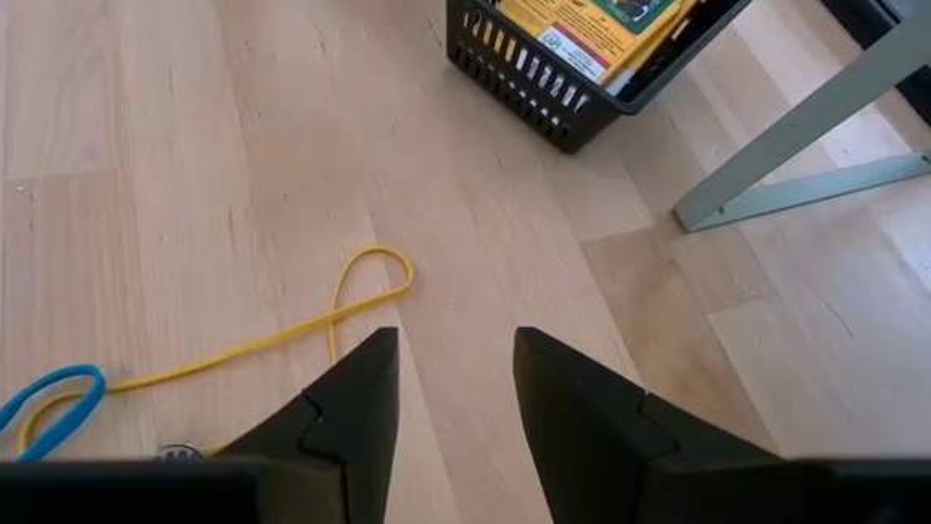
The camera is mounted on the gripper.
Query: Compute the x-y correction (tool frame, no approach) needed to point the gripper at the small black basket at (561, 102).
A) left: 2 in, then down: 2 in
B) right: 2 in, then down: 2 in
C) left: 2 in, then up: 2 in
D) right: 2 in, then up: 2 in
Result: D) right: 2 in, then up: 2 in
